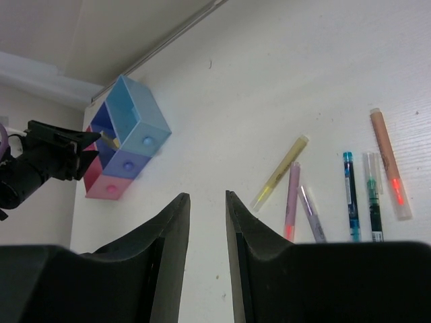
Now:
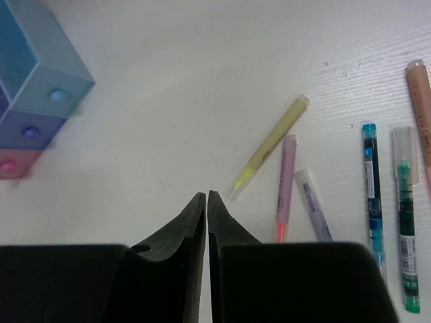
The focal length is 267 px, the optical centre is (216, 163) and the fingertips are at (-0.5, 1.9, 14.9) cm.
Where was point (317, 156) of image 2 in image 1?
[314, 176]
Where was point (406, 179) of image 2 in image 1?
[373, 189]
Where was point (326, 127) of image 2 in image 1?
[320, 156]
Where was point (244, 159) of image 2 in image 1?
[265, 180]
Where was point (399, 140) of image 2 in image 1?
[368, 163]
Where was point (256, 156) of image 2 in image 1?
[272, 178]
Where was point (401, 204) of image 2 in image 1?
[371, 208]
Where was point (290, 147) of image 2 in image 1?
[295, 171]
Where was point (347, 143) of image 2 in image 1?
[334, 167]
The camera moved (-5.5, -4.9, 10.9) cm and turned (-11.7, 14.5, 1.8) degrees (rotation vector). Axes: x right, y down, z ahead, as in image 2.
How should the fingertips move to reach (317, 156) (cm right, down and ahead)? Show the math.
Same point in image 1: (314, 176)
Lens distortion: small
With the camera's turn undone = (314, 176) rotated by (11.7, -14.5, -1.8) degrees = (242, 120)
Shift in x = 242 − 317 = -75 px
Pixels from centre = 242 − 216 = 26 px
Depth = (focal length × move right − pixels from centre × move ahead) ÷ shift = (267 × (-5.5) − 26 × 10.9) ÷ (-75) = (-1468.5 − 283.4) ÷ (-75) = -1751.9 ÷ (-75) = 23.4 cm
Right of the camera = (x − centre x) × depth ÷ focal length = (317 − 216) × 23.4 ÷ 267 = 8.9 cm
Down from the camera = (y − centre y) × depth ÷ focal length = (156 − 163) × 23.4 ÷ 267 = -0.6 cm
From the fingertips = (right, down, depth) − fingertips = (8.9, -0.6, 23.4) − (-0.5, 1.9, 14.9) = (9.4, -2.5, 8.5) cm
Between the fingers? no
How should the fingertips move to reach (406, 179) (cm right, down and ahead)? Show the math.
Same point in image 1: (373, 189)
Lens distortion: small
With the camera's turn undone = (373, 189) rotated by (11.7, -14.5, -1.8) degrees = (292, 131)
Shift in x = 292 − 406 = -114 px
Pixels from centre = 292 − 216 = 76 px
Depth = (focal length × move right − pixels from centre × move ahead) ÷ shift = (267 × (-5.5) − 76 × 10.9) ÷ (-114) = (-1468.5 − 828.4) ÷ (-114) = -2296.9 ÷ (-114) = 20.1 cm
Right of the camera ≈ 14.5 cm
Down from the camera ≈ 1.2 cm
From the fingertips = (right, down, depth) − fingertips = (14.5, 1.2, 20.1) − (-0.5, 1.9, 14.9) = (15.0, -0.7, 5.2) cm
Between the fingers? no
